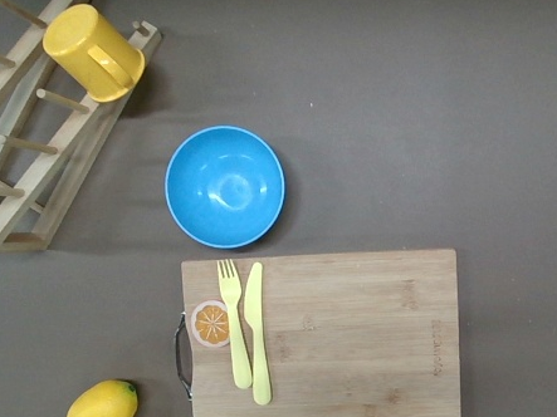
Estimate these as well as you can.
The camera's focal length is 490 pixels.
Return the name of the smaller real object: the plate located at column 225, row 180 or the orange located at column 210, row 324.
=> The orange.
To get to the orange located at column 210, row 324, does the plate located at column 225, row 180 need to travel up or down in the frame?
=> Down.
